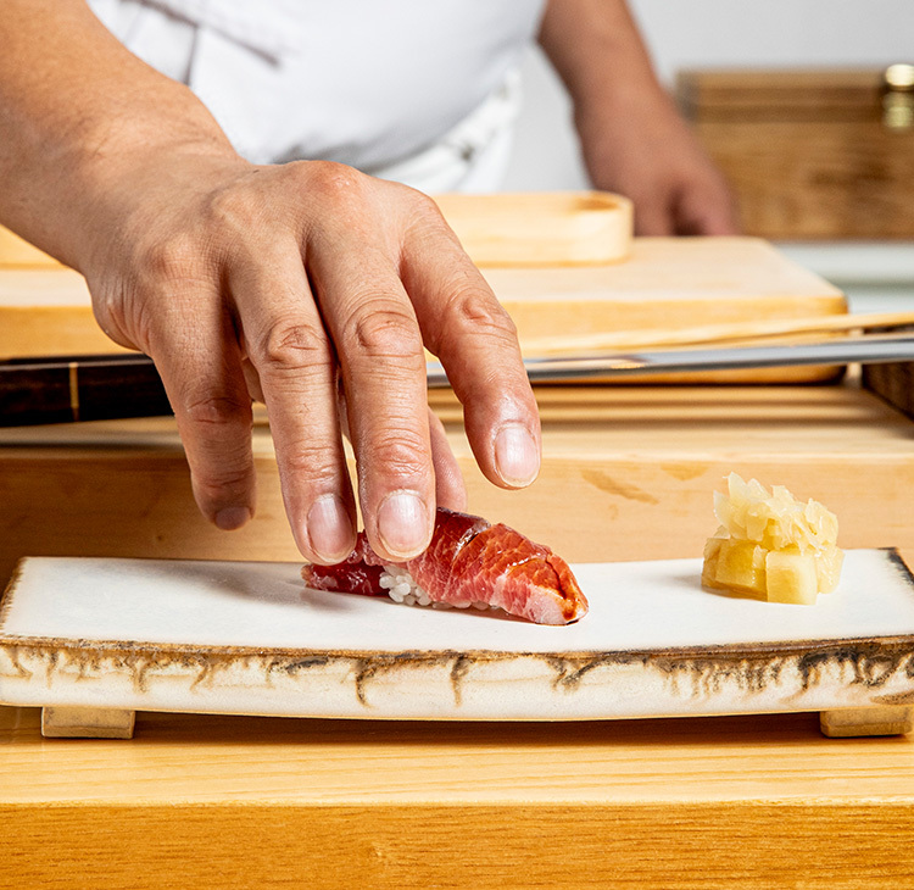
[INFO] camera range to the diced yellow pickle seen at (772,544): 479 mm
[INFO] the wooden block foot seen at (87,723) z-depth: 455 mm
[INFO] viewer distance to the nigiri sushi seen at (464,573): 469 mm
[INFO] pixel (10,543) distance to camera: 562 mm
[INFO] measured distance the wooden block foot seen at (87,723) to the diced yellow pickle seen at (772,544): 186 mm
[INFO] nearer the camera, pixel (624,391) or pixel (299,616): pixel (299,616)
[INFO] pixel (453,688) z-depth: 443 mm
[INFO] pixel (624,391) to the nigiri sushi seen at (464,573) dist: 210 mm
